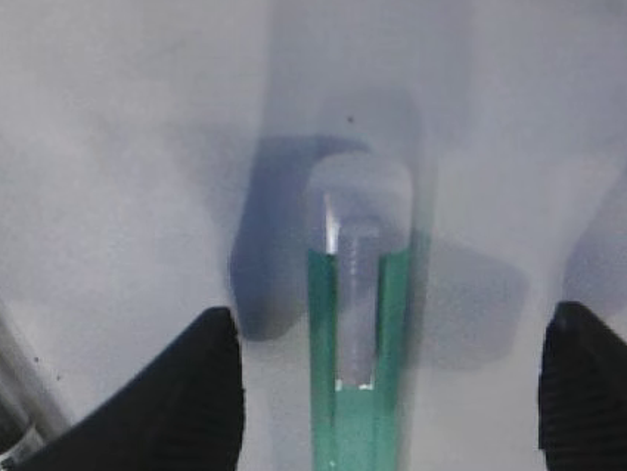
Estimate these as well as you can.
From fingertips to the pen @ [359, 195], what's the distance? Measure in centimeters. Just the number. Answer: 3.0
